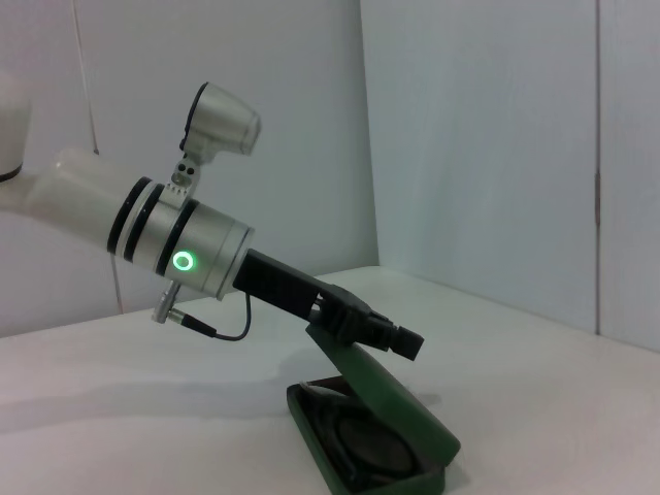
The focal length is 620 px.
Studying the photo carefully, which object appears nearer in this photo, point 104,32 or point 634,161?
point 634,161

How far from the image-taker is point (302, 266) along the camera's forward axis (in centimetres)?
95.3

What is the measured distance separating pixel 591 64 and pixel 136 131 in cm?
53.3

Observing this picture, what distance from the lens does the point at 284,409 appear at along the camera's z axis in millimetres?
528

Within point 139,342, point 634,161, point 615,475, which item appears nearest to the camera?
point 615,475

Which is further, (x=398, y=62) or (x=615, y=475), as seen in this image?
(x=398, y=62)

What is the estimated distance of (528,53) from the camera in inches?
25.07

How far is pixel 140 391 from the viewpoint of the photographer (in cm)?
58.2

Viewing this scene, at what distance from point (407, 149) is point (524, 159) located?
221 millimetres

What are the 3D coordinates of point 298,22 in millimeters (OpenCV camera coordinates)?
(-53, -314, 866)

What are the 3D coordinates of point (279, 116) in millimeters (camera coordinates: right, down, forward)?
(-80, -189, 882)

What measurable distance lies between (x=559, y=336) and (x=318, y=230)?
1.354ft

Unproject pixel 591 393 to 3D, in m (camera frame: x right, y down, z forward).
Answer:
(0.213, 0.120, 0.526)

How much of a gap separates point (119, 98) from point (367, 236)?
421 mm

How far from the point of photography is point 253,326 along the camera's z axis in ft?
2.45

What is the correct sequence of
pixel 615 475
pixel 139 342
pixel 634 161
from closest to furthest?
pixel 615 475
pixel 634 161
pixel 139 342

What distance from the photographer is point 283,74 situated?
87.1 cm

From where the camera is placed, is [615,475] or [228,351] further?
[228,351]

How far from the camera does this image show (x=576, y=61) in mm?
586

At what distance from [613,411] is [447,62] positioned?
1.459ft

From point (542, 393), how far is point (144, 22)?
0.62 meters

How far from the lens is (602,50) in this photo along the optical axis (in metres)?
0.56

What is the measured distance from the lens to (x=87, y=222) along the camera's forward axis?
40.9 centimetres
